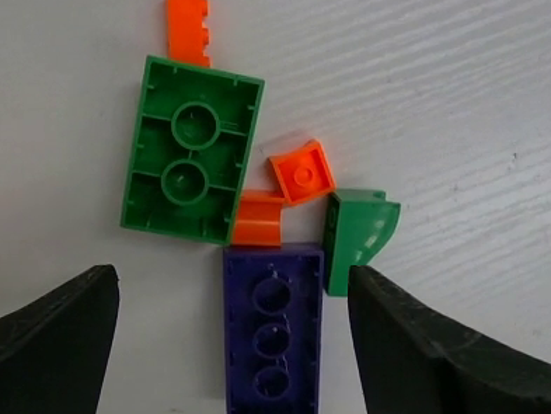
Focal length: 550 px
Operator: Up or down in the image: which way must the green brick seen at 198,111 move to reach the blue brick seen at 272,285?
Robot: Down
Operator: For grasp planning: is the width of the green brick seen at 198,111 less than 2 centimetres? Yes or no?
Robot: No
